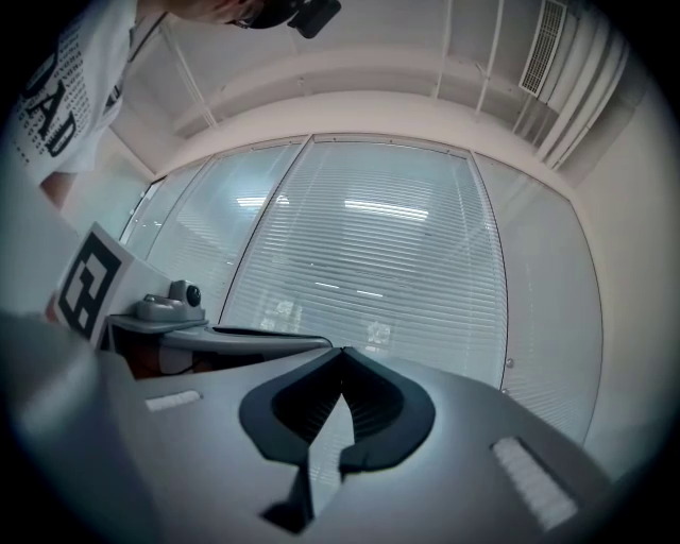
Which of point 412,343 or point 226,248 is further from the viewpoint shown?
point 226,248

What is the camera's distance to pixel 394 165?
83.5 centimetres

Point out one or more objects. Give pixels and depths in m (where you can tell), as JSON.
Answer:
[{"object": "knob", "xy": [508, 363]}, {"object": "blinds", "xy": [372, 255], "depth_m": 0.655}]

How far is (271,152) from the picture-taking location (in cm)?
107.2

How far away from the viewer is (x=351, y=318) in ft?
1.902

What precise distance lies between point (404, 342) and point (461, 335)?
22.9 cm

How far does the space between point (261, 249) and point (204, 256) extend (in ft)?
1.417

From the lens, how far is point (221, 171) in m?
1.121

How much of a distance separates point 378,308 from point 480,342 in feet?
1.417

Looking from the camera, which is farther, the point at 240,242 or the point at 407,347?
the point at 240,242

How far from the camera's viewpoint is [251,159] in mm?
1085

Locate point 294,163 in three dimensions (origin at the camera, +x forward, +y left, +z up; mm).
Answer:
(952, 315, 728)

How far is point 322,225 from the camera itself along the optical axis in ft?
2.424

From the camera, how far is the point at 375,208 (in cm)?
73.7

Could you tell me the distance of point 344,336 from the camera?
0.560 metres

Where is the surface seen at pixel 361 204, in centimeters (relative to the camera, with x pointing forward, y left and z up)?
(75.5, -10.1, 32.4)

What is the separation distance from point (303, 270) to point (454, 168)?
107.9cm
